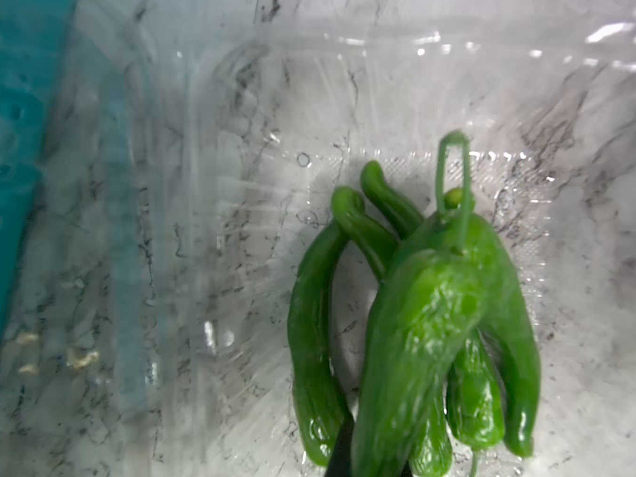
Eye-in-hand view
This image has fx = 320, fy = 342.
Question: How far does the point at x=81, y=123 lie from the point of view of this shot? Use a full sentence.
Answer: The image puts the point at x=81, y=123 at a depth of 0.142m.

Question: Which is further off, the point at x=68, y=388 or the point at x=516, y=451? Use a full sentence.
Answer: Depth comparison of the point at x=68, y=388 and the point at x=516, y=451: the farther is the point at x=68, y=388.

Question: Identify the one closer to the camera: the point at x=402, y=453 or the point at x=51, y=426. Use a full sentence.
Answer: Between the point at x=402, y=453 and the point at x=51, y=426, the one closer to the camera is the point at x=402, y=453.

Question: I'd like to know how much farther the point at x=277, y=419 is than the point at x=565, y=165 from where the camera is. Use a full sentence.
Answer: Along the optical axis, the point at x=277, y=419 is offset behind the point at x=565, y=165 by 0.033m.

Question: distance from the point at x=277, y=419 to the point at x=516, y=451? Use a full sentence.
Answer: From the point at x=277, y=419 to the point at x=516, y=451 it is 0.097m.

